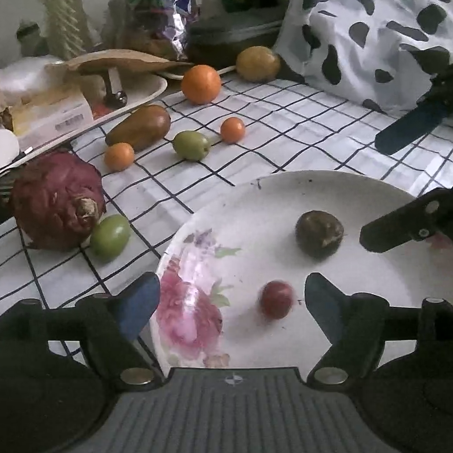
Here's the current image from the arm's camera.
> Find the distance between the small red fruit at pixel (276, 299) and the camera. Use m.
roughly 0.181 m
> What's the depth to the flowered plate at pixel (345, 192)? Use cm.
roughly 23.7 cm
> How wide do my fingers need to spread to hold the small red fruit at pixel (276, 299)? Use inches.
roughly 0.8 in
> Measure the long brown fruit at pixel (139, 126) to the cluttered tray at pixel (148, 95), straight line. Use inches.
roughly 5.4 in
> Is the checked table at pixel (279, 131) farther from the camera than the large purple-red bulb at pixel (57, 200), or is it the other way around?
the checked table
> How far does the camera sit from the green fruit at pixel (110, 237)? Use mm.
roughly 229 mm
